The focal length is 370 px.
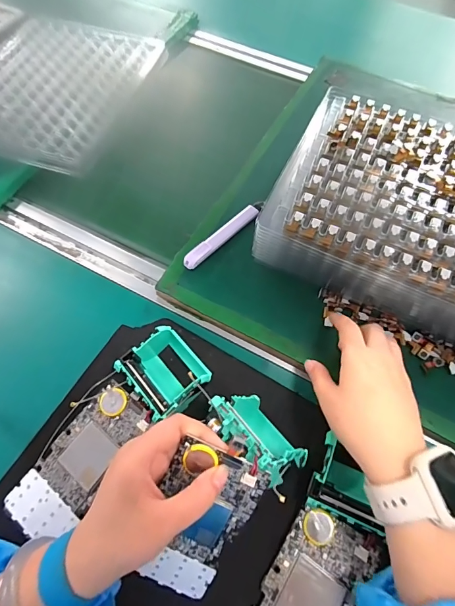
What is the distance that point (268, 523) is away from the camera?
318 mm

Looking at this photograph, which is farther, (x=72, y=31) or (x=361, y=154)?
(x=72, y=31)

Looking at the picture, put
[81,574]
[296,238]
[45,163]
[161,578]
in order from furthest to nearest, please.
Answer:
[45,163]
[296,238]
[161,578]
[81,574]

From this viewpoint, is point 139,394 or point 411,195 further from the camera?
point 411,195

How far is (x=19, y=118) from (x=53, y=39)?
19.8 cm

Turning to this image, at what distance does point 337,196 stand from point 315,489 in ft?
0.895

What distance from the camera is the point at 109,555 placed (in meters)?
0.236

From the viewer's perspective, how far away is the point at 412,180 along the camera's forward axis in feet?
1.251

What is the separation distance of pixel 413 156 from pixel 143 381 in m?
0.364

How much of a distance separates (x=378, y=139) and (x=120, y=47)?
440 millimetres

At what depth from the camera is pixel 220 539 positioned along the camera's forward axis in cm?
28.1

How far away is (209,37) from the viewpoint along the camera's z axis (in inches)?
26.03

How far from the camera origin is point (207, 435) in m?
0.262

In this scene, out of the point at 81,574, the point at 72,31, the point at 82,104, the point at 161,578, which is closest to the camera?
the point at 81,574

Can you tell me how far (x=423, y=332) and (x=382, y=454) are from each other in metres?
0.165

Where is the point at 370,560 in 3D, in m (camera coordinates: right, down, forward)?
(0.111, 0.199, 0.297)

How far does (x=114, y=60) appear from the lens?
22.16 inches

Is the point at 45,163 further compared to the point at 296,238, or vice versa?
the point at 45,163

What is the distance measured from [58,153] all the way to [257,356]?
36.5 centimetres

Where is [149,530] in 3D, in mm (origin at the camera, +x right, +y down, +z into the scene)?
(-48, 139, 237)

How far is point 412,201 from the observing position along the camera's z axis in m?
0.372

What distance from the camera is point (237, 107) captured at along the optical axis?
28.57 inches

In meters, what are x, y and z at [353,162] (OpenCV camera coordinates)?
(0.138, -0.155, 0.396)
